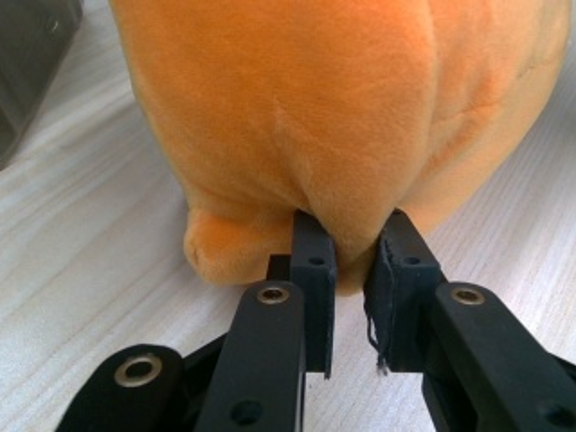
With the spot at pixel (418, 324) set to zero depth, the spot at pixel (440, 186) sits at 2.2 cm.
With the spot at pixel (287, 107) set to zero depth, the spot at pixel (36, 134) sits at 8.9 cm.
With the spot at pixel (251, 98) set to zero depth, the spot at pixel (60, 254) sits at 6.3 cm.
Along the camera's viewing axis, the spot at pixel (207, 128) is 8.1 cm out.
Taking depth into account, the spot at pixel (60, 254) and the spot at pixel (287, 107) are 10.7 cm apart.
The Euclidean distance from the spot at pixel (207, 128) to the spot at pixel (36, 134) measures 11.7 cm.
